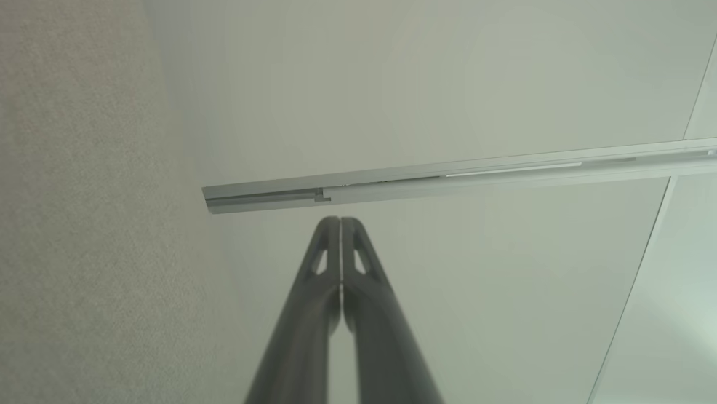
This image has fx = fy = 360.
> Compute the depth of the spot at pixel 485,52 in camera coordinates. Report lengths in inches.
24.5 inches
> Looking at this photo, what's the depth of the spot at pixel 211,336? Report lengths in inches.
14.5 inches
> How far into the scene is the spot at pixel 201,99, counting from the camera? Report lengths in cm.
60.7 centimeters
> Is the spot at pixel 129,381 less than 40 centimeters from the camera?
Yes
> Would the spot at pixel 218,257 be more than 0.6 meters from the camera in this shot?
No
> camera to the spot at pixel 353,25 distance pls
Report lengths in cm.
58.1 centimeters
